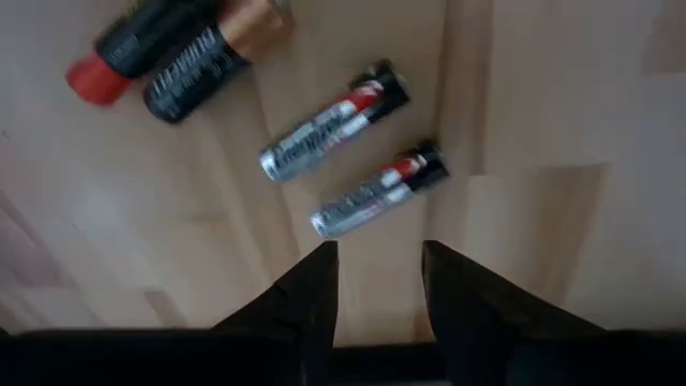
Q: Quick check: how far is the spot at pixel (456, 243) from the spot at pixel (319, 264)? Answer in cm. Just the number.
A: 7.8
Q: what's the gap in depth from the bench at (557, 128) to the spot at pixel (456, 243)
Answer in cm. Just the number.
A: 3.2
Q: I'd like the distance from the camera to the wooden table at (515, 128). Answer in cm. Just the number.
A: 11.3
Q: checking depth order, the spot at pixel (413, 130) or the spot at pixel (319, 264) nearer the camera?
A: spot at pixel (319, 264)
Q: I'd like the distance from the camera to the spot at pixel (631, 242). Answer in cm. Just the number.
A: 13.7
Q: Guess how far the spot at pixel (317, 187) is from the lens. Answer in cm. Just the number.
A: 13.2
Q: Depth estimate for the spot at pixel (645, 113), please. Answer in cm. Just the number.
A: 10.7
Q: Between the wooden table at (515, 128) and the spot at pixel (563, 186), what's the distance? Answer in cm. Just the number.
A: 3.2
